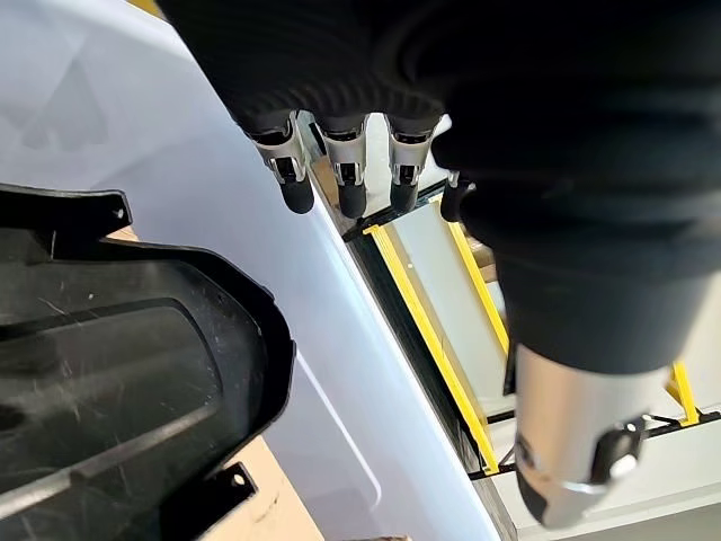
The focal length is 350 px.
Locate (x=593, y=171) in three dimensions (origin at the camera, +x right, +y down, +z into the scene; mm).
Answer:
(30, -16, 47)

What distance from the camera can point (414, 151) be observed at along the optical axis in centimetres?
14.6

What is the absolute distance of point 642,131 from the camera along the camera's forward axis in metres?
0.044

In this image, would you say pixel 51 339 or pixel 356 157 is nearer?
pixel 51 339

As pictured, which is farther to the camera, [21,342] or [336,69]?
[21,342]

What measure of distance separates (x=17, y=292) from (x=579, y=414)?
0.541ft

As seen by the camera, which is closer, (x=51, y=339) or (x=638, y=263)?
(x=638, y=263)

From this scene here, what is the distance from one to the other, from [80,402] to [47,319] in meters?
0.031

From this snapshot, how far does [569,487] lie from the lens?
0.243 ft

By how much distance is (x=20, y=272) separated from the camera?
119 mm

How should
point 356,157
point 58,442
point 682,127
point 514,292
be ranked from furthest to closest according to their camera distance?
point 356,157 → point 58,442 → point 514,292 → point 682,127

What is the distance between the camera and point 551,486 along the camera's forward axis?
7.6 cm

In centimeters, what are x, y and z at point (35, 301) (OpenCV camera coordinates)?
(-11.4, 0.4, 12.1)

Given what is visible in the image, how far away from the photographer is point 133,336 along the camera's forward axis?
0.148 meters

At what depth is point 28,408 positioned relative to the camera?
0.108 meters

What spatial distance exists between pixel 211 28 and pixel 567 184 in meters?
0.065

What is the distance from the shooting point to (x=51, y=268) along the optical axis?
0.129 metres

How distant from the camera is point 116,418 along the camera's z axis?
13.0 cm

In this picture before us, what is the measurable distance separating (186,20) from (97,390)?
0.412 ft

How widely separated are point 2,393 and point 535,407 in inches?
5.74

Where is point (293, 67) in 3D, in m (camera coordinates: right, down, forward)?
(-0.014, -0.042, 0.067)

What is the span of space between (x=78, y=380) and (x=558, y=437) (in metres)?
0.149

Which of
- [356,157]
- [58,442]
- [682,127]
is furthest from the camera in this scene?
[356,157]
